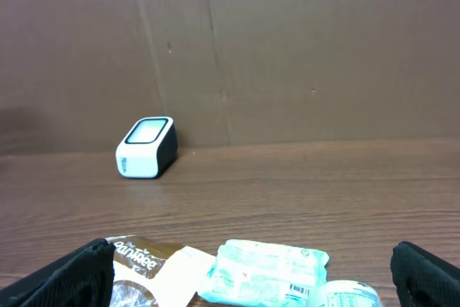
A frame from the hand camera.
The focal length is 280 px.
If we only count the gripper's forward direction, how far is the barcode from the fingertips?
About 11.7cm.
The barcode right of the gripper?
Yes.
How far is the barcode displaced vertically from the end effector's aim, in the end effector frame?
Down: 15.6cm.
